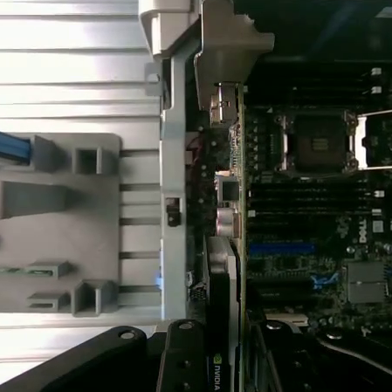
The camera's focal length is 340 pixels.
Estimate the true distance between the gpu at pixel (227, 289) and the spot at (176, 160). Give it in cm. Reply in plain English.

The 3D distance between the gpu at pixel (227, 289) and the spot at (176, 160) comes to 12.5 centimeters.

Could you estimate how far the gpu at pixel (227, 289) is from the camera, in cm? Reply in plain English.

Looking through the camera, the gpu at pixel (227, 289) is about 12.8 centimeters away.

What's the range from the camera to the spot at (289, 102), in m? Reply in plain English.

The range from the camera to the spot at (289, 102) is 0.385 meters.

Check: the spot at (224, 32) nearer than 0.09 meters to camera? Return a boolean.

false

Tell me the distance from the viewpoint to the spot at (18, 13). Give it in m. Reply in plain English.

The estimated depth of the spot at (18, 13) from the camera is 0.405 meters.

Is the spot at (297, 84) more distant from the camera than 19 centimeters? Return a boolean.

true

